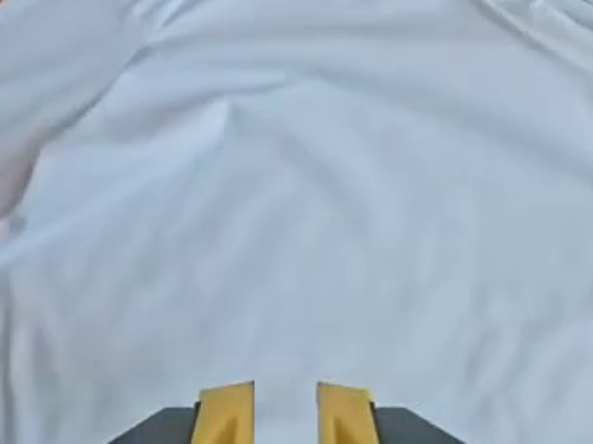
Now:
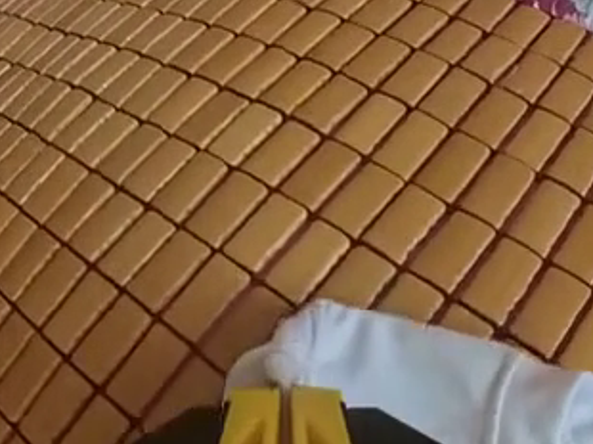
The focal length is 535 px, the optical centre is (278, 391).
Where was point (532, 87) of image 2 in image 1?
out of view
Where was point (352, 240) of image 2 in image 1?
out of view
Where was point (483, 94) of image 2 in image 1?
out of view
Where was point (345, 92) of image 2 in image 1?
out of view
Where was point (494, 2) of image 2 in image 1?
out of view
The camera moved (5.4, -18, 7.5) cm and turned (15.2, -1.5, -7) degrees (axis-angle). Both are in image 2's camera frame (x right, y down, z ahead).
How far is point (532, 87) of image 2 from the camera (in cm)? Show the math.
In image 1: out of view, so can't triangulate
Estimated depth ≈ 21.2 cm
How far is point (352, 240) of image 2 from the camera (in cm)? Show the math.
In image 1: out of view, so can't triangulate
Estimated depth ≈ 20.9 cm
